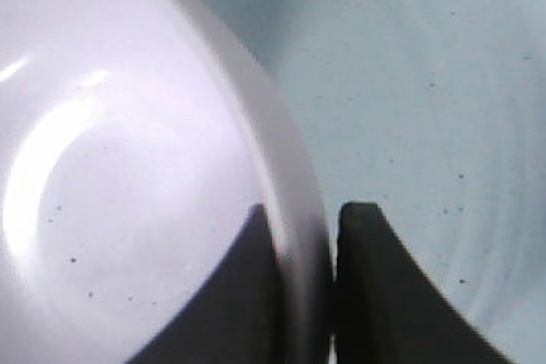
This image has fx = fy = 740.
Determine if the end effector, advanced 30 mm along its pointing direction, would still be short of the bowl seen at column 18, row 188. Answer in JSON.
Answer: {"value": true}
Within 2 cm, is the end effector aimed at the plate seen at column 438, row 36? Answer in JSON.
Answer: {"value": false}
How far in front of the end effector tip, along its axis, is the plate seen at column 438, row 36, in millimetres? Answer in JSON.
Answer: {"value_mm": 87}
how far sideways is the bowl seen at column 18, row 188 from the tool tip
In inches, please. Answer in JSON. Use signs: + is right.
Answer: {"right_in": -2.6}
